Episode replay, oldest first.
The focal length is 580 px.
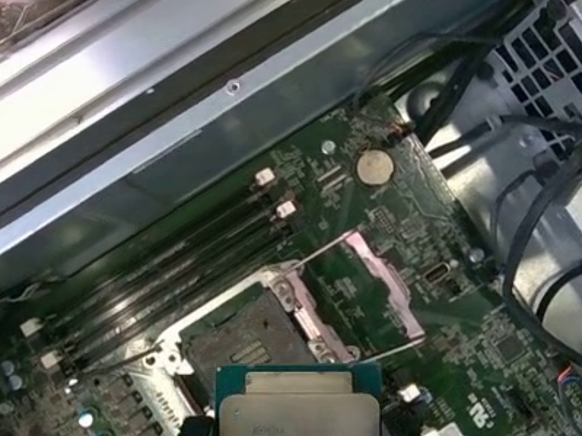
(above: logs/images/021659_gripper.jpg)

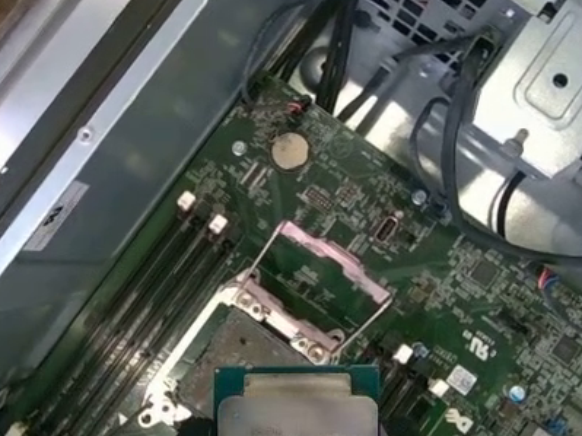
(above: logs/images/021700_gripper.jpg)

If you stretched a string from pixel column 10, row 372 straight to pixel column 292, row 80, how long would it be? About 21.9cm.
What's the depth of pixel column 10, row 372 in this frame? About 28.8cm.
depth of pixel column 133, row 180 About 24.9cm.
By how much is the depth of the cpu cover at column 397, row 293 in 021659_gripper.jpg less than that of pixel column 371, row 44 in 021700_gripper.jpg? 7.1cm.
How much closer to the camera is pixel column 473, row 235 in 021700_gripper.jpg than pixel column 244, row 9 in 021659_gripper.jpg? 4.7cm.
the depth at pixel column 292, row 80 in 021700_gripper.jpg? About 33.6cm.
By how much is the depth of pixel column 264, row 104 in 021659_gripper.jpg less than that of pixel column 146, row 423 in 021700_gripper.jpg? 7.0cm.
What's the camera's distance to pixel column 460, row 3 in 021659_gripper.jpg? About 27.4cm.
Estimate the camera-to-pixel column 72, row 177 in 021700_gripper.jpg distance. About 16.4cm.
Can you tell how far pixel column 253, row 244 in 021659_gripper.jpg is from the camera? About 31.8cm.
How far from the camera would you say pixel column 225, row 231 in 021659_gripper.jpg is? About 31.7cm.
